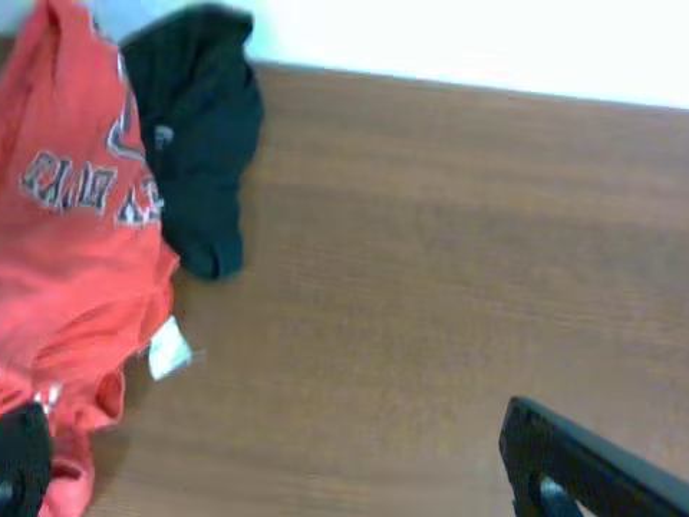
[request] How much jaw opening does the small white label at (171, 352) require? A rough figure will do. Don't use digits.
[reply] Thirty millimetres.
[request] Pick the nearer of the black garment at (190, 72) and the small white label at (171, 352).
[reply] The small white label.
